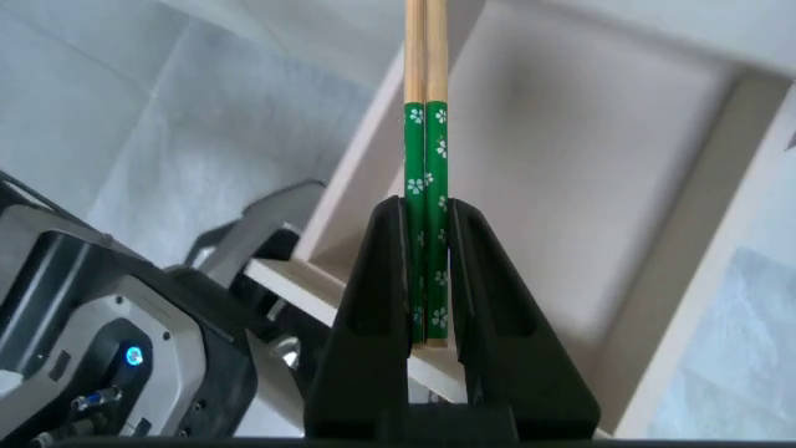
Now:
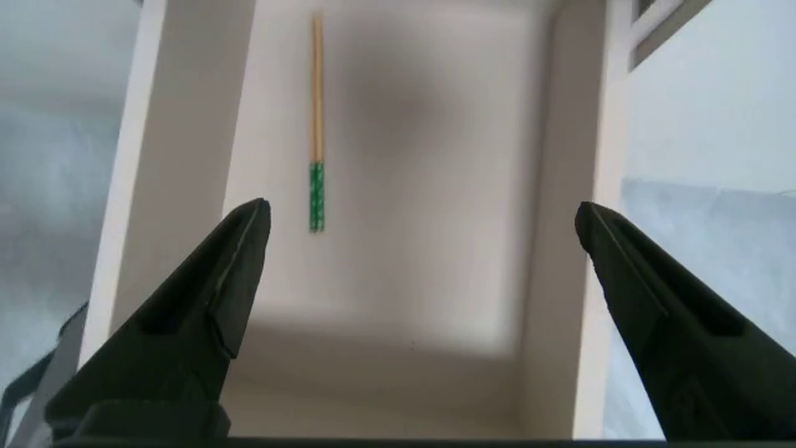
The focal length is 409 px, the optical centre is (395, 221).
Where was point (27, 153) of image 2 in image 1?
[253, 66]
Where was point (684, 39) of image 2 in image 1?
out of view
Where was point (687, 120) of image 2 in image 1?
out of view
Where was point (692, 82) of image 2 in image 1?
out of view
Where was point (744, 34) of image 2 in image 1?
out of view
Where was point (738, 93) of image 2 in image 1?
out of view
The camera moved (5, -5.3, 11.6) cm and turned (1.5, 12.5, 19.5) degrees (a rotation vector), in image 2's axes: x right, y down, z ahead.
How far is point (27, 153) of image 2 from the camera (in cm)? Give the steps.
Same point in image 1: (253, 66)
Lens distortion: small
Corrected for the turn = (253, 66) rotated by (-1.5, -12.5, -19.5) degrees = (97, 138)
Disparity in x = 97 − 27 = 70 px
Pixels from centre = 97 − 395 = -298 px
Depth = (focal length × move right − pixels from centre × move ahead) ÷ disparity = (409 × 5 − (-298) × 11.6) ÷ 70 = (2045 − (-3456.8)) ÷ 70 = 5501.8 ÷ 70 = 78.6 cm
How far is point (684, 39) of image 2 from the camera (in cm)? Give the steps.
Same point in image 1: out of view, so can't triangulate
Depth by eye ≈ 24.9 cm
